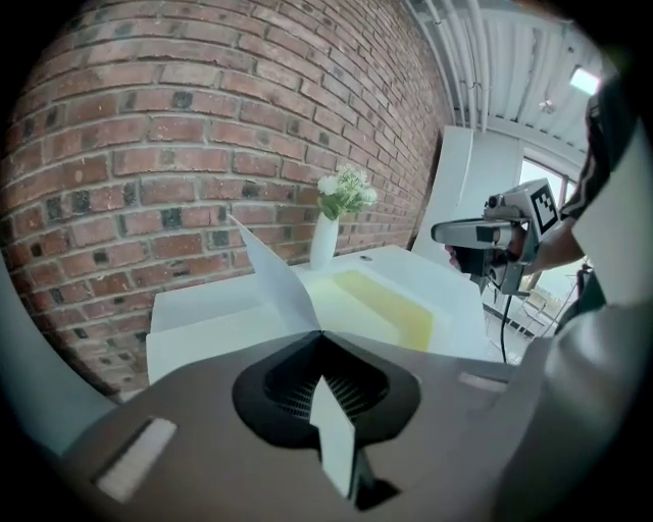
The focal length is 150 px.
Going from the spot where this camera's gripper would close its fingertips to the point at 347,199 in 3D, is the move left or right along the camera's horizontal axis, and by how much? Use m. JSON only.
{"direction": "right", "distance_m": 0.050}

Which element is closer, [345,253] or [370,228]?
[345,253]

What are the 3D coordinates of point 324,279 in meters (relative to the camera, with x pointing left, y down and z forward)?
(-0.004, 0.058, 0.403)

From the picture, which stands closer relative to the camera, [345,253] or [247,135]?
[247,135]

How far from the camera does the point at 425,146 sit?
3.028 ft

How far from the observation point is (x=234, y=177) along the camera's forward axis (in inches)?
11.28

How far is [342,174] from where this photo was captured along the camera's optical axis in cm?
34.4

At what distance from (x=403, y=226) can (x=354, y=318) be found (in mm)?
1107

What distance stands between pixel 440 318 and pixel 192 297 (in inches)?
26.85

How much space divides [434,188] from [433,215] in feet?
0.87

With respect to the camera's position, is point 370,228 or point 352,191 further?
point 370,228

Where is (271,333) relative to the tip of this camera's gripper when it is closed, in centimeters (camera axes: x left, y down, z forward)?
(10.2, 8.6, 14.7)

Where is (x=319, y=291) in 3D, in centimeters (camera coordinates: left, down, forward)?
(1.0, 8.8, 40.2)

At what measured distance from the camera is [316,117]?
0.34m

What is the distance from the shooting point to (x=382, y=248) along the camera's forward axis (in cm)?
91.7

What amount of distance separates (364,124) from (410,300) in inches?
24.17

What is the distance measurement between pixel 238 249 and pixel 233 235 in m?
0.04

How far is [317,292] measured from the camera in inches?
15.57

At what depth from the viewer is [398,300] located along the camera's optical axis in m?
0.35

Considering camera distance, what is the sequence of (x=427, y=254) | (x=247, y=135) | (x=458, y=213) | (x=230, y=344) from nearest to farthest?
(x=230, y=344) < (x=247, y=135) < (x=458, y=213) < (x=427, y=254)

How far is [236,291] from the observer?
34.2cm

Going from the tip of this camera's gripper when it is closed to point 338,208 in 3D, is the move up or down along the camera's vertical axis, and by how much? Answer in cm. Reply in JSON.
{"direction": "up", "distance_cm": 17.9}

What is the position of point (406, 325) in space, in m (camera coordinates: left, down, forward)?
(-0.206, 0.168, 0.336)

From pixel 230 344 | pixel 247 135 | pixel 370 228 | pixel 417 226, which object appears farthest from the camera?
pixel 417 226

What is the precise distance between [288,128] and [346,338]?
1.454 feet

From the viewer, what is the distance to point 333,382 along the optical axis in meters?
0.09

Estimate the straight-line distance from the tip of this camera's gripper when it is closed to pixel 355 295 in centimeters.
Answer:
31.1
